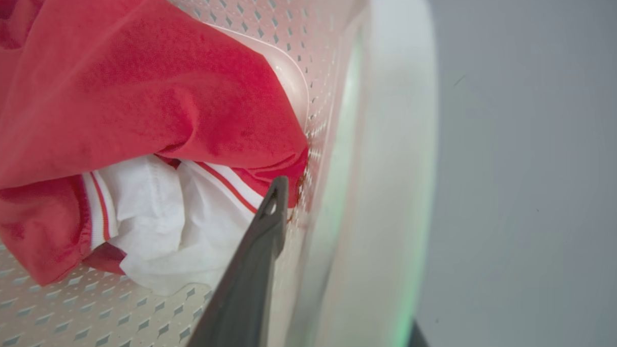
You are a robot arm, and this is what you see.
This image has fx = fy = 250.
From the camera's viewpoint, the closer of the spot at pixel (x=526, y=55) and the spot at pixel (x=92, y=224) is the spot at pixel (x=92, y=224).
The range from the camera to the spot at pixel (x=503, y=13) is 0.327m.
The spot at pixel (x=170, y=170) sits 0.178m from the camera.
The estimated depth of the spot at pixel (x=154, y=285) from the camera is 0.180m.
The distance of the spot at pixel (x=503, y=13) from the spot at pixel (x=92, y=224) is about 0.509m.
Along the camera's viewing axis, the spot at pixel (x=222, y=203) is 0.184m out.
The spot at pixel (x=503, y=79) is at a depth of 0.324m.
